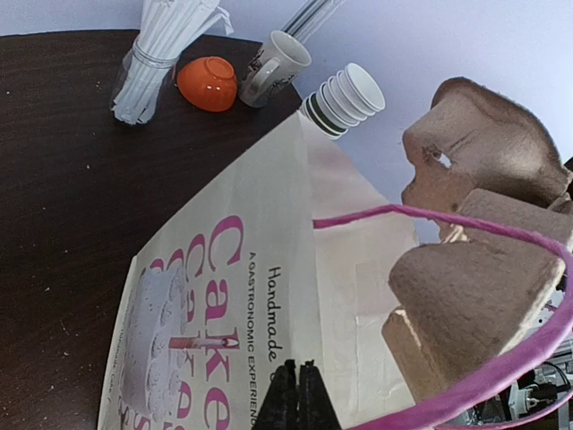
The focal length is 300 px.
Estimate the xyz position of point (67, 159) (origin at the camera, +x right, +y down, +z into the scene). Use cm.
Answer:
(-28.5, -8.1, 29.7)

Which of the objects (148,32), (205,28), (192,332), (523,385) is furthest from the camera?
(523,385)

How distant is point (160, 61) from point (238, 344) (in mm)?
327

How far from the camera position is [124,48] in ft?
1.34

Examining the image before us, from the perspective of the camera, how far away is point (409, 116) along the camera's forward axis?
1.964ft

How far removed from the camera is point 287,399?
2.78 inches

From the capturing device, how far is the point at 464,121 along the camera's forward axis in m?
0.13

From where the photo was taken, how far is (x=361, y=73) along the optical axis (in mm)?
427

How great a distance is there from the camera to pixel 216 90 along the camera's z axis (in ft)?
1.51

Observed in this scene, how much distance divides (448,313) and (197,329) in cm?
12.7

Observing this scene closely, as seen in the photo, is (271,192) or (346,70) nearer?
(271,192)

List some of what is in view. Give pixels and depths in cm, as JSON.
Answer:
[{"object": "mug", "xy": [277, 67], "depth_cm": 45.6}, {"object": "orange bowl", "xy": [209, 82], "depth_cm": 44.9}, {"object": "bag", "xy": [259, 269], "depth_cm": 13.1}]

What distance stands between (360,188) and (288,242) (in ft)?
0.21

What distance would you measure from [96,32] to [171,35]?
276 mm

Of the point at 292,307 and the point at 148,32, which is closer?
the point at 292,307

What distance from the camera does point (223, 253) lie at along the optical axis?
6.15 inches

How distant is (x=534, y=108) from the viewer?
0.42 meters

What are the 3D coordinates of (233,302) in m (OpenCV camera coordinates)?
(-0.029, 0.037, 0.137)
